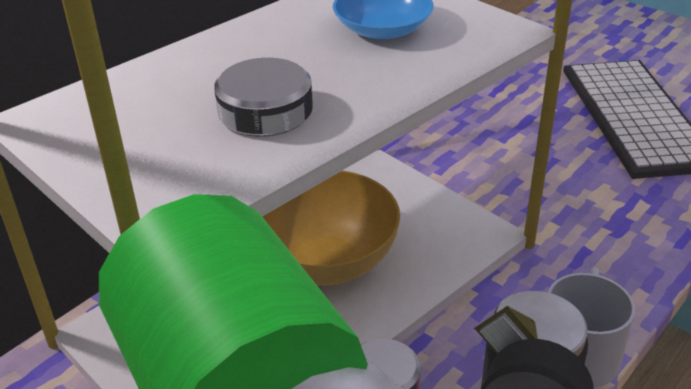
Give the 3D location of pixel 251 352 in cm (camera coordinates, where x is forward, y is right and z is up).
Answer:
(38.4, -4.4, -7.3)

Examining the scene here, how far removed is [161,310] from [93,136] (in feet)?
1.153

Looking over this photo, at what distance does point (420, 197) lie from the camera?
42.79 inches

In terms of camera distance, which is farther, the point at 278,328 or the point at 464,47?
the point at 464,47

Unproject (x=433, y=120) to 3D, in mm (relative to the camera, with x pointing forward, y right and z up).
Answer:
(1267, 135, 114)

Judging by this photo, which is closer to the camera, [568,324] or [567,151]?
[568,324]

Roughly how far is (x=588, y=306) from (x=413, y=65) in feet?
1.076

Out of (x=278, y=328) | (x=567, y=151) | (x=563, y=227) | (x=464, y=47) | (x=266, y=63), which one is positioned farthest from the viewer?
(x=567, y=151)

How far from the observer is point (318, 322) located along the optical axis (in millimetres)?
399

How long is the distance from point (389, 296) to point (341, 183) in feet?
0.544

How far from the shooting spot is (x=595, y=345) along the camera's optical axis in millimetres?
817

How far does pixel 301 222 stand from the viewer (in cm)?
103.0

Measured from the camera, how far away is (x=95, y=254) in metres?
1.295

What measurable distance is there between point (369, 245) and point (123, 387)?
12.86 inches

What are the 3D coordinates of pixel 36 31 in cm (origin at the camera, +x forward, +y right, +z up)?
(106.5, -39.7, 21.0)

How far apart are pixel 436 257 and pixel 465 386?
0.182m

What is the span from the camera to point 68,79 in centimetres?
113.1

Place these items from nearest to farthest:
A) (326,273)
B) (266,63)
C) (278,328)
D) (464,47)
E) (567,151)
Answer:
(278,328), (266,63), (464,47), (326,273), (567,151)

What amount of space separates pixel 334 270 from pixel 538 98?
57.4cm

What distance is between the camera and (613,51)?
1426 millimetres

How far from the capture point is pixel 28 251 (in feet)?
2.743

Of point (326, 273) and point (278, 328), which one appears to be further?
point (326, 273)

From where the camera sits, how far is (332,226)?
3.387 ft
